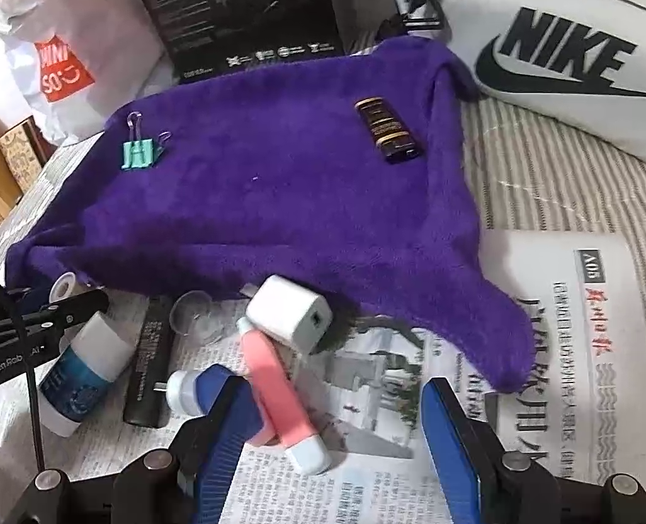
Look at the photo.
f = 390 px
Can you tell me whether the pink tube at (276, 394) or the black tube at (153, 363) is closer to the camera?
pink tube

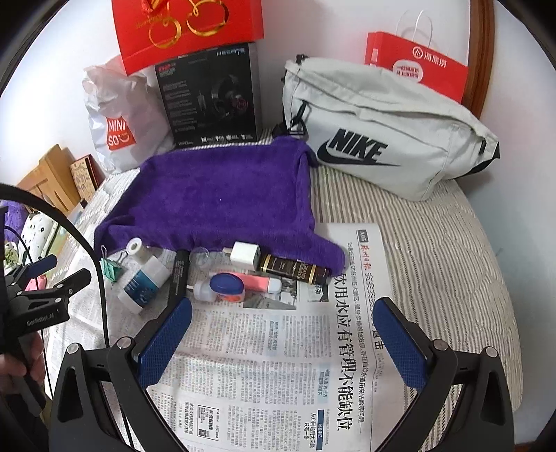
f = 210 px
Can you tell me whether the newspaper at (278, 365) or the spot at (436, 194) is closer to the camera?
newspaper at (278, 365)

